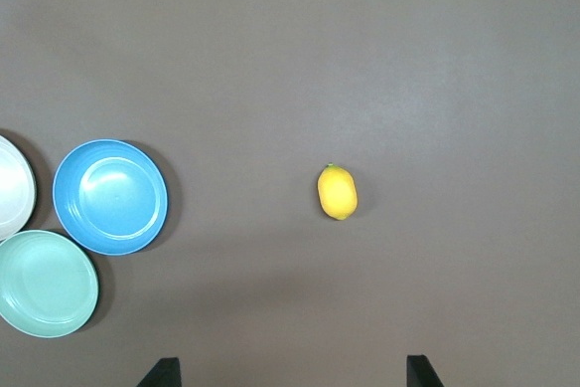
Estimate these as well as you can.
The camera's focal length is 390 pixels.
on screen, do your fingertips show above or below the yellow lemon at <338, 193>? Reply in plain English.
The fingertips appear below the yellow lemon at <338, 193> in the picture.
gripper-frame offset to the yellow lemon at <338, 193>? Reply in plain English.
That's 43 millimetres to the right, 52 millimetres up and 442 millimetres forward.
